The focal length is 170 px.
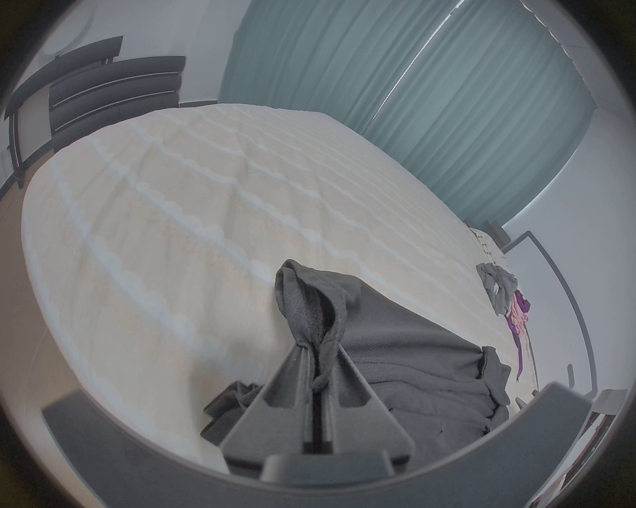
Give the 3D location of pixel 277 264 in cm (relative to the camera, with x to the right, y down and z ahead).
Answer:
(-3.9, 1.0, 16.5)

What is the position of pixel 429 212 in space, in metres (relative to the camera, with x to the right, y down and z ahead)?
(0.445, -0.165, 0.600)

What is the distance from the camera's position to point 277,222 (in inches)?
7.65

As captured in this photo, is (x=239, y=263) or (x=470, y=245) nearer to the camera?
(x=239, y=263)

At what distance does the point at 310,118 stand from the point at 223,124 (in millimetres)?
587

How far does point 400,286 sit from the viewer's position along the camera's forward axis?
234mm

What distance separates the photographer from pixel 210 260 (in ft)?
0.438

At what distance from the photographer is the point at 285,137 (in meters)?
0.372

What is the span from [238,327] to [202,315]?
1.13 inches

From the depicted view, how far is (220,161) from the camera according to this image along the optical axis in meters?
0.207

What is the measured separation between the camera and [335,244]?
21.8 centimetres

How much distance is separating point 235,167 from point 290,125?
14.86 inches

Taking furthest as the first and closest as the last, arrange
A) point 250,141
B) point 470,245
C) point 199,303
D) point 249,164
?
point 470,245 > point 250,141 > point 249,164 > point 199,303

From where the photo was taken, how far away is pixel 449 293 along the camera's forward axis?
0.984 ft

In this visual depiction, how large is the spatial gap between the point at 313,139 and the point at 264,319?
52.0 cm

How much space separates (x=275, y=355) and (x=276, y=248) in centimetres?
10.1

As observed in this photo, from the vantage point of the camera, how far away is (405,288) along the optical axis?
9.36 inches

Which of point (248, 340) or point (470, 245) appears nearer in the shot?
point (248, 340)

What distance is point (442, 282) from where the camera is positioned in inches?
12.26

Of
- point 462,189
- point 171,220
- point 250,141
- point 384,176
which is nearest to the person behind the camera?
point 171,220

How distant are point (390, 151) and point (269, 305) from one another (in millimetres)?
1596

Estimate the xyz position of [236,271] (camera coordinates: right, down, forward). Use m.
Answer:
(-0.071, 0.015, 0.142)
